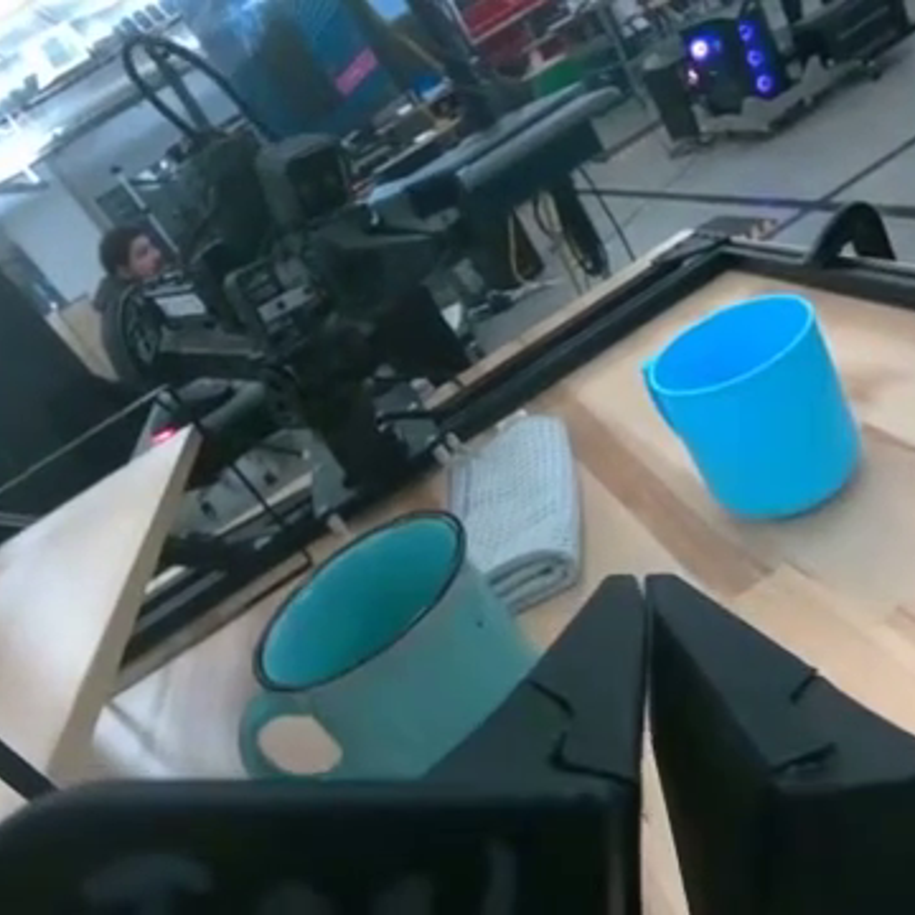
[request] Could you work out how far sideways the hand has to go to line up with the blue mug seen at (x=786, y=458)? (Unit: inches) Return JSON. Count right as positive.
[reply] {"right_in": 3.9}
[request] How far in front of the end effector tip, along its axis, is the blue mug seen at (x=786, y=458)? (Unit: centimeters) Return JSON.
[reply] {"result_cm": 27.8}
